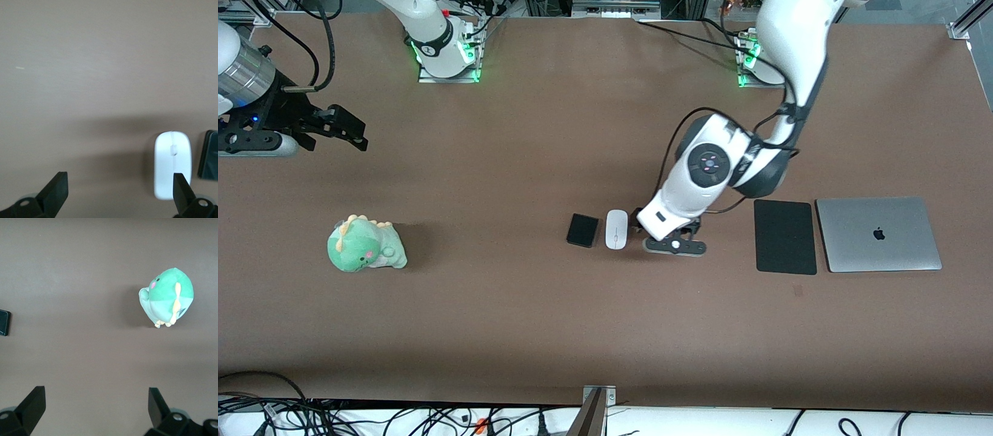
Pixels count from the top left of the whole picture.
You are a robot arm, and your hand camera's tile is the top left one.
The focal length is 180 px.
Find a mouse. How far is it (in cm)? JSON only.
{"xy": [173, 163], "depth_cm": 28.6}
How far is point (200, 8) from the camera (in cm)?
29.1
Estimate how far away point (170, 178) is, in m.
0.290
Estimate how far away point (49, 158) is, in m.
0.281
